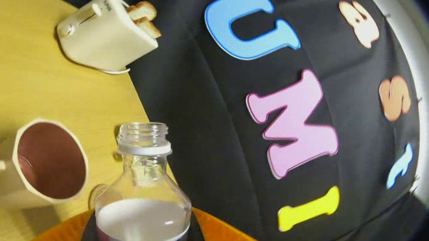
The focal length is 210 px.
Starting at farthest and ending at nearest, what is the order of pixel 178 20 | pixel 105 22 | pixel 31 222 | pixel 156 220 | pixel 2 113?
1. pixel 178 20
2. pixel 105 22
3. pixel 2 113
4. pixel 31 222
5. pixel 156 220

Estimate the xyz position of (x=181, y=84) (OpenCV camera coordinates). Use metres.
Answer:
(-0.106, -0.139, 0.703)

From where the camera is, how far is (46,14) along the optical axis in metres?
0.34

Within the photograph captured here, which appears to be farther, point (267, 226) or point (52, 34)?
point (267, 226)

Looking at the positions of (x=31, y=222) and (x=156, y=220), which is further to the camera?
(x=31, y=222)

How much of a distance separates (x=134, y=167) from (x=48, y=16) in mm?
532

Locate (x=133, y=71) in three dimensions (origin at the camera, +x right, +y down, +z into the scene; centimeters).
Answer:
(-27.8, -20.4, 69.9)

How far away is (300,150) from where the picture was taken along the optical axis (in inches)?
28.35

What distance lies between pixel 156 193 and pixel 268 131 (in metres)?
0.65

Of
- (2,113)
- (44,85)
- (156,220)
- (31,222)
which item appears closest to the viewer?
(156,220)

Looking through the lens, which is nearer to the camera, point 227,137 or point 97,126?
point 97,126

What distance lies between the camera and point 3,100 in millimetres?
158

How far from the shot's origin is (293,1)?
2.244ft

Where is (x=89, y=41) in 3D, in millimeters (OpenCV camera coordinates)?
(-223, -177, 323)

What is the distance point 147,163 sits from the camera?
10.7cm

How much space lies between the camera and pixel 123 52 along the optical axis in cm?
42.0

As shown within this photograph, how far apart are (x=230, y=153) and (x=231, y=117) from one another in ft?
0.45

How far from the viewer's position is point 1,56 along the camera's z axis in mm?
175

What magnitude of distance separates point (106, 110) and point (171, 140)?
341mm

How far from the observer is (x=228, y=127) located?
71.3 centimetres

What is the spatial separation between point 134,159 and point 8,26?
38.5 centimetres

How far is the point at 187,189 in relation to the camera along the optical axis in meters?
0.73

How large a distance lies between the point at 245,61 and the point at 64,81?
1.847ft
